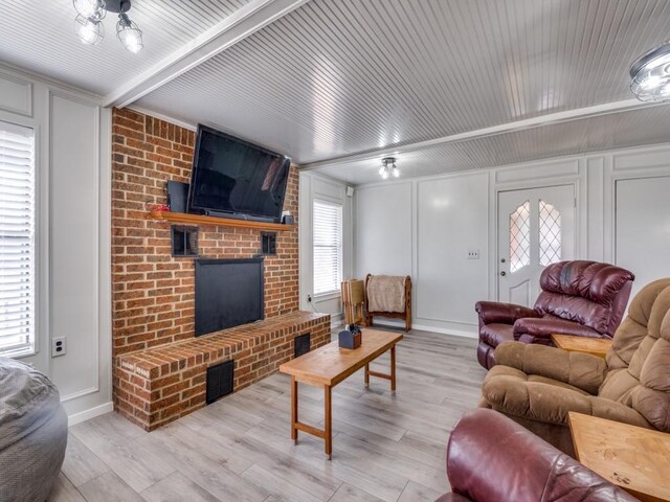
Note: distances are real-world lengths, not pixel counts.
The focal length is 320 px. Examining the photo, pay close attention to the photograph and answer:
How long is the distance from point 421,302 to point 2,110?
185 inches

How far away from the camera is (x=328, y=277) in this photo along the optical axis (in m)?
4.95

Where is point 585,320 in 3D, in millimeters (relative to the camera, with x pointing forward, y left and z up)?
(2615, -2030, -564)

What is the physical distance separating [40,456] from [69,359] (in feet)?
2.95

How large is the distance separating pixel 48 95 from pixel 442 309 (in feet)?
15.4

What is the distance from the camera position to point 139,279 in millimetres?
2574

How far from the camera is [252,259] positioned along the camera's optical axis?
3545mm

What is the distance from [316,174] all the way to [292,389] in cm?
318

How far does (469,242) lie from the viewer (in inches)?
177

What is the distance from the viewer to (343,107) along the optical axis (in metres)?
2.54

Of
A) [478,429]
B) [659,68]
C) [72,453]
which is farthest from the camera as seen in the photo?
[72,453]

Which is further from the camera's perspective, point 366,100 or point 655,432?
point 366,100

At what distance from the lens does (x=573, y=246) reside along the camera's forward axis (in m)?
3.81

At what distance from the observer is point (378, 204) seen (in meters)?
5.28

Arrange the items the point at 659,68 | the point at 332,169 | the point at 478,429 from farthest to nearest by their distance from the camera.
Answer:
the point at 332,169
the point at 659,68
the point at 478,429

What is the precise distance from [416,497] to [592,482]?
1.10 m

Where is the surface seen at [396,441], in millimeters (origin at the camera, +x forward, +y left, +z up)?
(2043, -387, -1208)

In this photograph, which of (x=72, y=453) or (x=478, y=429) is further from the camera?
(x=72, y=453)

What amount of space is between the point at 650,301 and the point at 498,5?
1.60 metres

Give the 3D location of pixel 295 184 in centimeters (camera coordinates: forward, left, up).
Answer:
(423, 51, 87)

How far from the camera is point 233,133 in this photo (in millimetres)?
3131

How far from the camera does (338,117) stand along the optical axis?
8.97 feet

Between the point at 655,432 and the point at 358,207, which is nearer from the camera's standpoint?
the point at 655,432
